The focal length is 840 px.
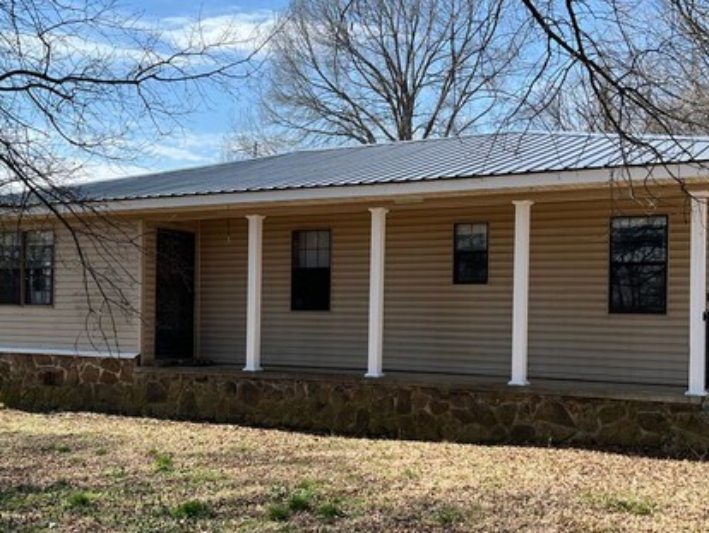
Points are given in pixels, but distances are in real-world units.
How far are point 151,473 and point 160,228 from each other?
5.98m

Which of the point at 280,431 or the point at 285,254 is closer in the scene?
the point at 280,431

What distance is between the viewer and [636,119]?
167 inches

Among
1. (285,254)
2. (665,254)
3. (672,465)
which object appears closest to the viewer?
(672,465)

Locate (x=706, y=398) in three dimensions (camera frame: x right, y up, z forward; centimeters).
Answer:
(342, -128, 811)

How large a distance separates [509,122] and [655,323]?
6.17 meters

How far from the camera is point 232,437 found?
29.8 ft

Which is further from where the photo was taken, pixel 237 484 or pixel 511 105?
pixel 237 484

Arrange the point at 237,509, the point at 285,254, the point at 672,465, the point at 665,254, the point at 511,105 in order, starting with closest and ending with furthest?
1. the point at 511,105
2. the point at 237,509
3. the point at 672,465
4. the point at 665,254
5. the point at 285,254

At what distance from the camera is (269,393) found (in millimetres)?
10290

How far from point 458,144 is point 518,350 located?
3.88 meters

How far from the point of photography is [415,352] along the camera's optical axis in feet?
36.3

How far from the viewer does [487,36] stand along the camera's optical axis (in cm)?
414

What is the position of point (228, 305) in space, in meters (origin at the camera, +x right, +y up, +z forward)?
(-1.86, -0.58, 12.47)

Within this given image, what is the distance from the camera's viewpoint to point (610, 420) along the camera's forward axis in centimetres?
841

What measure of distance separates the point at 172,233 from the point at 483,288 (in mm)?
4707

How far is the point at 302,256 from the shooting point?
39.3ft

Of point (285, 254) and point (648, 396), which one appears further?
point (285, 254)

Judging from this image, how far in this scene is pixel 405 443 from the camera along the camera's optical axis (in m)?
8.83

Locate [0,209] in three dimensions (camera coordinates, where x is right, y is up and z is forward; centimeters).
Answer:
(-171, 27, 412)

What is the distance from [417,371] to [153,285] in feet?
12.5

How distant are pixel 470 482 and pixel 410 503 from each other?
3.08 ft

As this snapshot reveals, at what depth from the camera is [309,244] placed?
11.9 m
